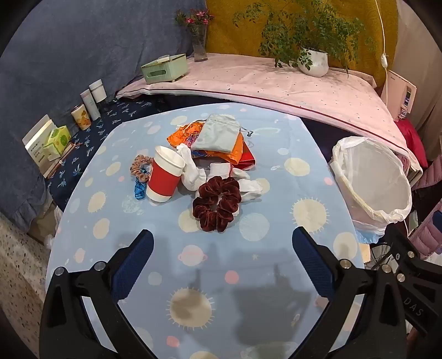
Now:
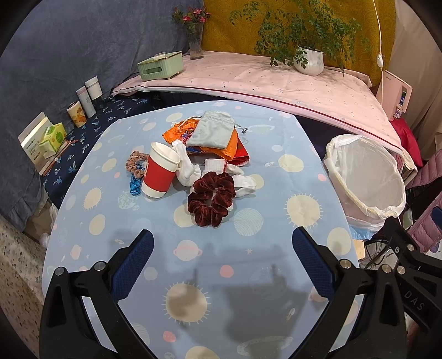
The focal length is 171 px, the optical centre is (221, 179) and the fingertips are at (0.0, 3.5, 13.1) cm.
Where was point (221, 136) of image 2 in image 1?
[227, 140]
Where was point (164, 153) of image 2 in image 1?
[168, 158]
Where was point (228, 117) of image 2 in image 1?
[233, 120]
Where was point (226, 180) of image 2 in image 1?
[232, 185]
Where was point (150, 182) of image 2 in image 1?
[155, 186]
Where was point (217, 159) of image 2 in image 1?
[222, 163]
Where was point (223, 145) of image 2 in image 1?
[228, 148]
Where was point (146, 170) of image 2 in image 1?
[151, 174]
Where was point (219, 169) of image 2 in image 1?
[225, 174]
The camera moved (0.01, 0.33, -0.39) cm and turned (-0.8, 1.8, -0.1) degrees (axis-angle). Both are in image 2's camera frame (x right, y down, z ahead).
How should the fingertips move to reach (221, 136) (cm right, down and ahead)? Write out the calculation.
Same point in image 1: (227, 140)
Lens distortion: small
Corrected for the turn = (227, 140) rotated by (0.8, -1.8, 0.1) degrees = (222, 138)
Shift in y = 138 − 136 = 2 px, too small to triangulate
Depth ≈ 29.6 cm
Right of the camera = (x − centre x) × depth ÷ focal length = (221 − 221) × 29.6 ÷ 171 = 0.0 cm
Down from the camera = (y − centre y) × depth ÷ focal length = (136 − 179) × 29.6 ÷ 171 = -7.4 cm
Offset = (right, down, depth) − fingertips = (0.0, -7.4, 29.6) − (0.0, 3.5, 13.1) = (0.0, -10.9, 16.5) cm
Would the fingertips close on that exact spot? no
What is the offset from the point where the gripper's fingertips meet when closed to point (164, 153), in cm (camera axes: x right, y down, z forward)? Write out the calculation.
Same point in image 1: (168, 158)
Lens distortion: small
Corrected for the turn = (168, 158) rotated by (0.8, -1.8, 0.1) degrees = (162, 155)
Shift in x = 162 − 164 = -2 px, too small to triangulate
Depth ≈ 26.4 cm
Right of the camera ≈ -9.3 cm
Down from the camera ≈ -4.1 cm
Offset = (right, down, depth) − fingertips = (-9.3, -4.1, 26.4) − (0.0, 3.5, 13.1) = (-9.3, -7.6, 13.3) cm
Would the fingertips close on that exact spot? no
